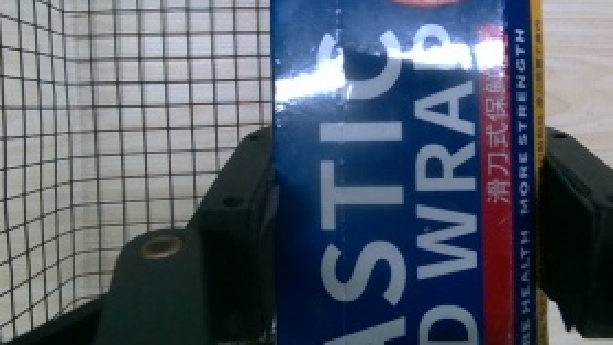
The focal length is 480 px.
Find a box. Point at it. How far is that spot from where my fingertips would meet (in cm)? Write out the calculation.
Where the fingertips would meet: at (399, 161), depth ≈ 11.4 cm
Box: at (407, 23), depth ≈ 7.5 cm
Forward = object depth − fingertip depth = 7.5 − 11.4 = -3.9 cm
Right of the fingertips ≈ -0.2 cm
Down from the fingertips ≈ -2.4 cm
Distance = √(forward² + right² + down²) = √((-3.9)² + (-0.2)² + (-2.4)²) = 4.6 cm
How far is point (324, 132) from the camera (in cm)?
7.5
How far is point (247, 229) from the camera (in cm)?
6.7
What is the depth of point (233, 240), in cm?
6.8
